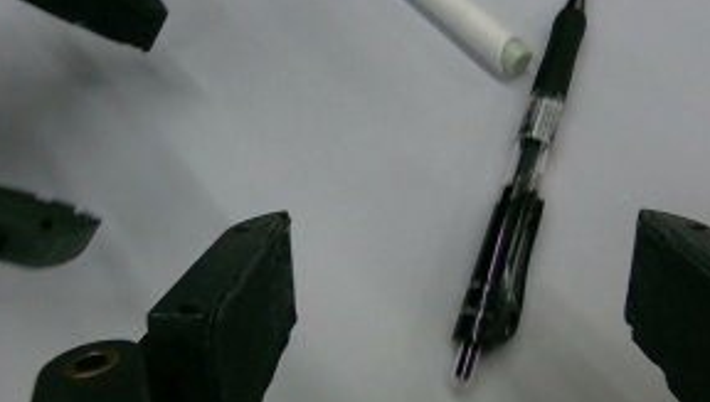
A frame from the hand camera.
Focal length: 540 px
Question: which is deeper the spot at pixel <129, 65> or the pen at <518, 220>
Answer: the spot at pixel <129, 65>

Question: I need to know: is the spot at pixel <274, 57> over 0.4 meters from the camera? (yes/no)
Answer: no

